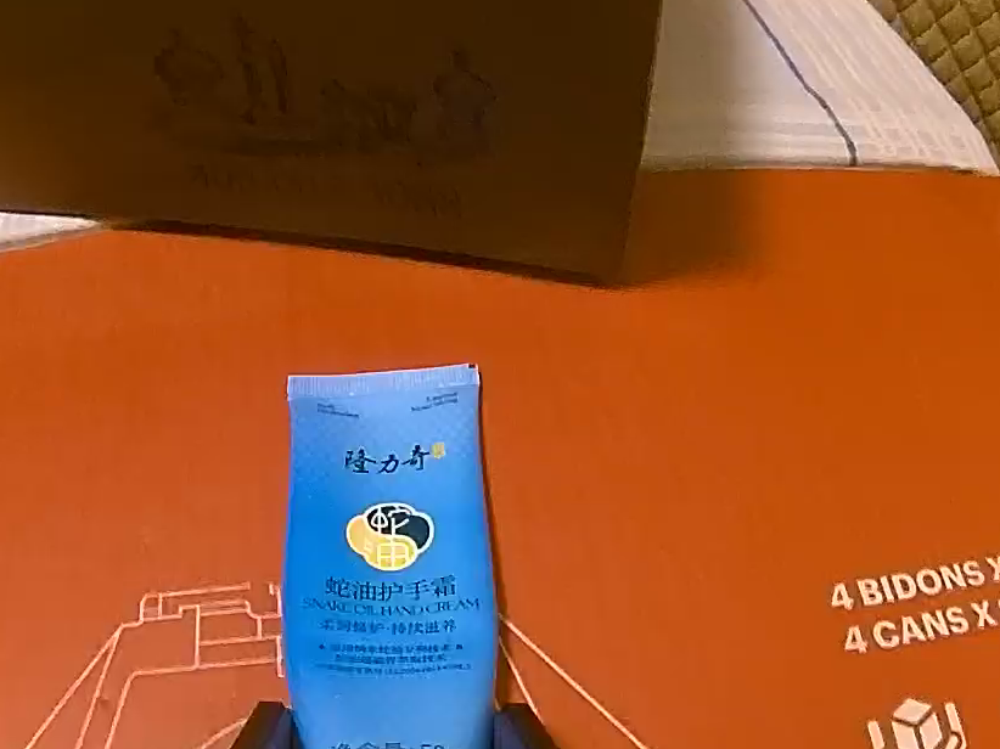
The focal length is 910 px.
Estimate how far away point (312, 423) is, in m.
0.203
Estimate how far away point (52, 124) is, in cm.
23.0
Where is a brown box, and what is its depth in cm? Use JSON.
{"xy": [358, 26], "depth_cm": 18.4}
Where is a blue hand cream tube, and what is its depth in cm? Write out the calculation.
Location: (385, 586)
Opposite edges: (287, 680), (493, 667)
Size in the image = sqrt((493 - 287)^2 + (680 - 667)^2) = 206 px
True size ≈ 3.4 cm
Distance from the camera = focal length * true size / size in the image = 910 * 3.4 / 206 = 15.0 cm
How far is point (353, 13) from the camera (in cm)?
18.1
